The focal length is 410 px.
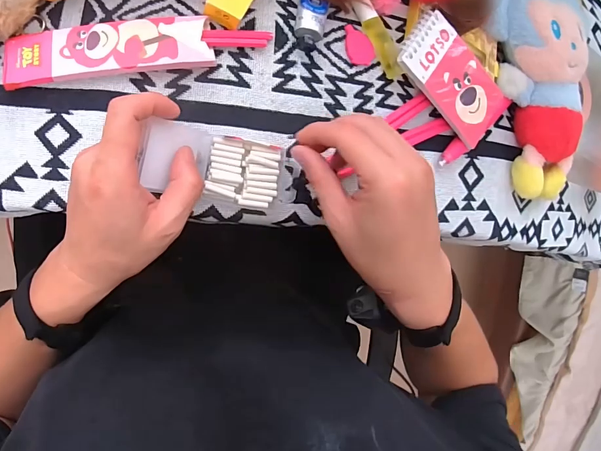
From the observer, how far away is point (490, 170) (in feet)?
1.410

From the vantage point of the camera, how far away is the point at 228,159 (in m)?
0.317

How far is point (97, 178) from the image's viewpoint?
0.723 ft

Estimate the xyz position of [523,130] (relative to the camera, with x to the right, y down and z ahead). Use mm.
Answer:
(268, -105, 412)

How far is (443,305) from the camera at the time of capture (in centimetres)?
30.6

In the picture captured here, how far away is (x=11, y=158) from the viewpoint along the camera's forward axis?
0.261m

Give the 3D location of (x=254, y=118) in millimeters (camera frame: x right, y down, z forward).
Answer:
(-37, -91, 334)

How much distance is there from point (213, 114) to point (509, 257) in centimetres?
97.2

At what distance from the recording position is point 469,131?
38.4 cm

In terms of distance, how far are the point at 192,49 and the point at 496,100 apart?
1.043 feet

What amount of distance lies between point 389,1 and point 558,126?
23.1 cm

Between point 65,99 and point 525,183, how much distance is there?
0.487m

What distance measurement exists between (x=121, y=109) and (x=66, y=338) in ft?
0.665

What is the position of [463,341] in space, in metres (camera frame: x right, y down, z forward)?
(0.162, 0.107, 0.355)

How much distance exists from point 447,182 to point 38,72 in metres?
0.398

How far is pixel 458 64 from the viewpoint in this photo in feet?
1.197

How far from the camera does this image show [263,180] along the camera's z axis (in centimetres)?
32.6

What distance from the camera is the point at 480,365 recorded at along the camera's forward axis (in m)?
0.380
